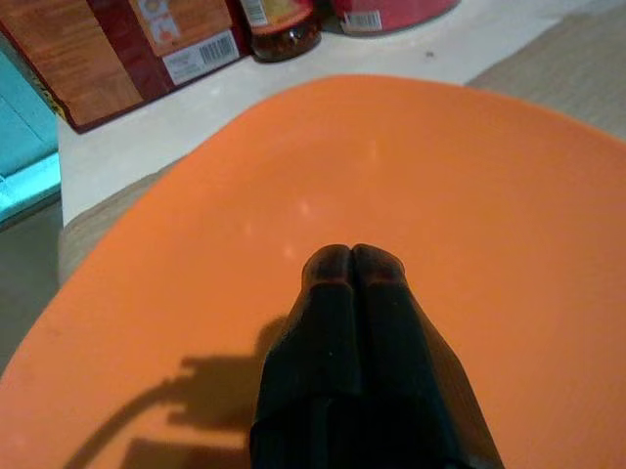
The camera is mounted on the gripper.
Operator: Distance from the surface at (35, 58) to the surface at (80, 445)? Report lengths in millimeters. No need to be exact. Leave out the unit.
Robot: 292
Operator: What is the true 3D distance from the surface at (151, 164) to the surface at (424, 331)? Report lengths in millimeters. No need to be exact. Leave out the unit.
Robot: 243
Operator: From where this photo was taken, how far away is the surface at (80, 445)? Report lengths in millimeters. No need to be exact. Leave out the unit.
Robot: 120
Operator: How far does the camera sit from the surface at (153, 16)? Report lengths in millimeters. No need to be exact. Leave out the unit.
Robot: 302
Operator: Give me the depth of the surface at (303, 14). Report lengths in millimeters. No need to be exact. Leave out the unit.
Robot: 307
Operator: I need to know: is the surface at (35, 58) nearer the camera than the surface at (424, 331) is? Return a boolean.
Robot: False
